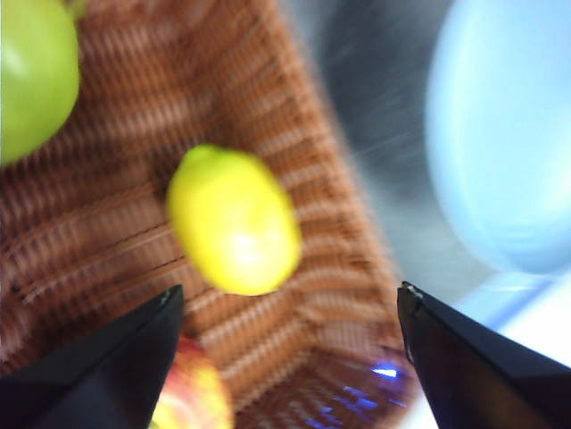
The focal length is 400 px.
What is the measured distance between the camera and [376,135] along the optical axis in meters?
0.301

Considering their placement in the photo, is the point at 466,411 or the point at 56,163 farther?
the point at 56,163

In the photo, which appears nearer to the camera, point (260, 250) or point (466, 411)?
point (466, 411)

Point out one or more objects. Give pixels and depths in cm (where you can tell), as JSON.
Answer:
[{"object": "lemon", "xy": [234, 221], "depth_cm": 18.1}, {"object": "plate", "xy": [500, 134]}]

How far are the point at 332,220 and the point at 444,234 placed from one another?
0.143m

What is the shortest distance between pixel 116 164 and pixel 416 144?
0.714 feet

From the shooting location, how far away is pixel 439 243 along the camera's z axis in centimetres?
32.0

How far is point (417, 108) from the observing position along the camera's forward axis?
0.319 meters

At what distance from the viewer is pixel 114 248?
0.206 metres

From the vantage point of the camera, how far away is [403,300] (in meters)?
0.128

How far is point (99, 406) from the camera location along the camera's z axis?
3.29 inches

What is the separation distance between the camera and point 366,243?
0.214m

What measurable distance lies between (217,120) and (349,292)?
0.126 meters

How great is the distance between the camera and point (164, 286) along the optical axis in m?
0.216

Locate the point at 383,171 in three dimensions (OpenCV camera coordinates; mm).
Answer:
(68, -33, 301)

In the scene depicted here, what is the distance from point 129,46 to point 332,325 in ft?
0.641

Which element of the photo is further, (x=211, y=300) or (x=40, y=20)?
(x=211, y=300)

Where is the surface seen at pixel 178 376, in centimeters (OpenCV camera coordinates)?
(-4.3, 6.2, 15.6)
